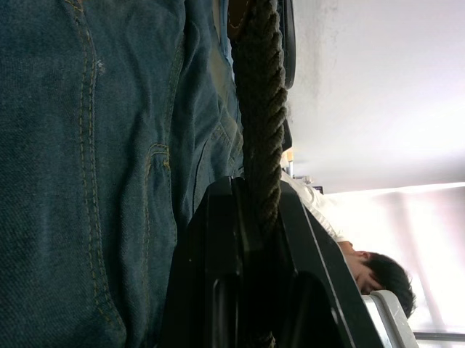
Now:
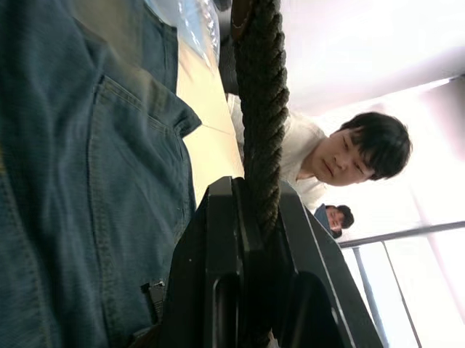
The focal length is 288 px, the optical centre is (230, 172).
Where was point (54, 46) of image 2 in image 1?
[202, 91]
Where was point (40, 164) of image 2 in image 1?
[184, 167]
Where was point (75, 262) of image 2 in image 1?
hidden
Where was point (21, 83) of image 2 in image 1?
[184, 110]
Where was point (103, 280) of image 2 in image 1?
hidden
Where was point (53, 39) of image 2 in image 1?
[202, 86]
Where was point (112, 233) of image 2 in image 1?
hidden
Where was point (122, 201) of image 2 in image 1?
hidden
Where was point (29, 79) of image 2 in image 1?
[188, 109]
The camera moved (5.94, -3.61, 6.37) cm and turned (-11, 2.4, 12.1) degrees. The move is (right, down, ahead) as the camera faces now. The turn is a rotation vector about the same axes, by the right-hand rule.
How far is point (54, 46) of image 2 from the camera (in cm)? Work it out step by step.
Same point in image 1: (202, 91)
Lens distortion: small
With the camera's turn undone = (202, 91) rotated by (11, -2.4, -12.1) degrees = (163, 37)
Disparity in x = 163 - 54 = 109 px
Pixels from centre = 163 - 230 = -67 px
Depth = (focal length * move right - pixels from centre * move ahead) / disparity = (288 * 5.94 - (-67) * 6.37) / 109 = (1710.72 - (-426.79)) / 109 = 2137.51 / 109 = 19.6 cm
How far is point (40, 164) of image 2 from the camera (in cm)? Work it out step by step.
Same point in image 1: (184, 167)
Lens distortion: small
With the camera's turn undone = (184, 167) rotated by (11, -2.4, -12.1) degrees = (165, 122)
Disparity in x = 165 - 40 = 125 px
Pixels from centre = 165 - 230 = -65 px
Depth = (focal length * move right - pixels from centre * move ahead) / disparity = (288 * 5.94 - (-65) * 6.37) / 125 = (1710.72 - (-414.05)) / 125 = 2124.77 / 125 = 17.0 cm
